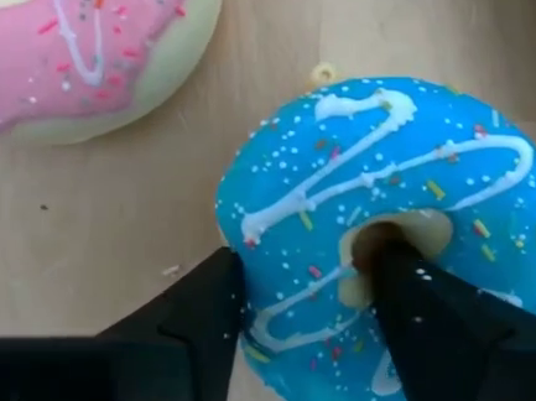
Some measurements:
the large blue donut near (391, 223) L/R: right
